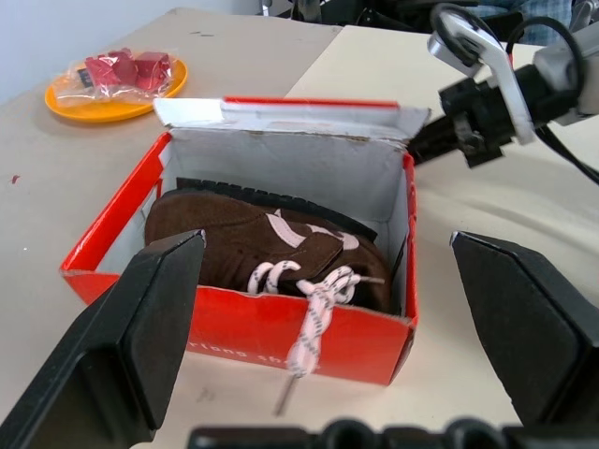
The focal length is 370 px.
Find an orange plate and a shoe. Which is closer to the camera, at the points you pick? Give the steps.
Orange plate: at (113, 111), depth: about 44.8 cm
Shoe: at (258, 252), depth: about 22.2 cm
Depths: 22.2 < 44.8
Closer to the camera: shoe
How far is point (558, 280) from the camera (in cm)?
6.8
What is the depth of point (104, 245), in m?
0.223
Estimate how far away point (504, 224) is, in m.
0.309
